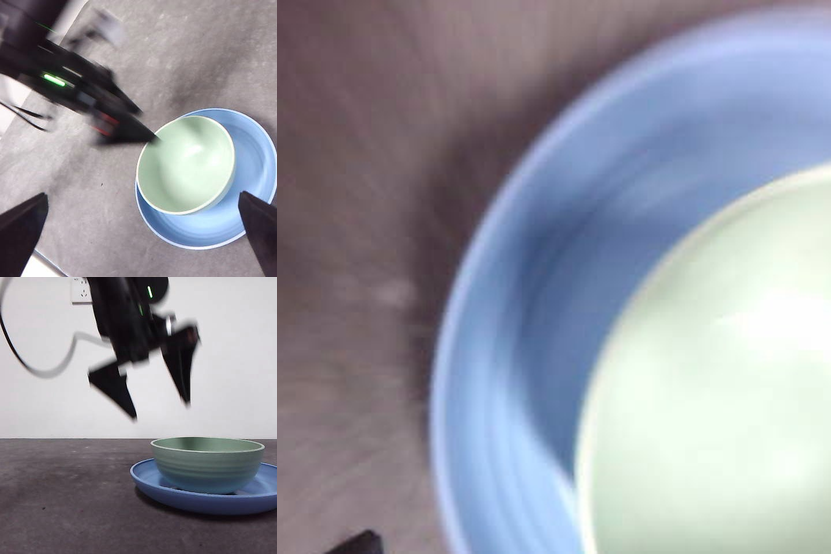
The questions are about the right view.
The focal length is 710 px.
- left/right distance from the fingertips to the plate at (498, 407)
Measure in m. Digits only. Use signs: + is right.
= -0.038
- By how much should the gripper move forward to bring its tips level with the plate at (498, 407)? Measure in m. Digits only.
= 0.073
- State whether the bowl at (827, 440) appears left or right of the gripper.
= right
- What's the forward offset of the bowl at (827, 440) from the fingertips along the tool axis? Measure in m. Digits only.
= 0.099
